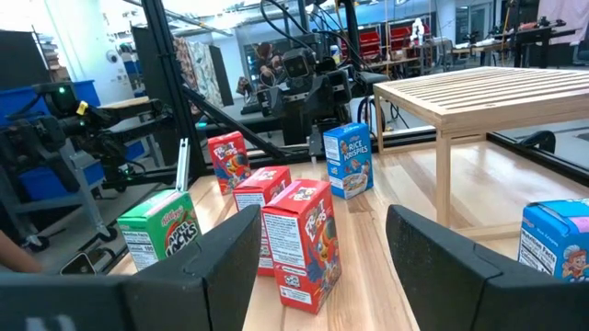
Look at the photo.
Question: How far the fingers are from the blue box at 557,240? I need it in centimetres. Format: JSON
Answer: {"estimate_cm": 18.7}

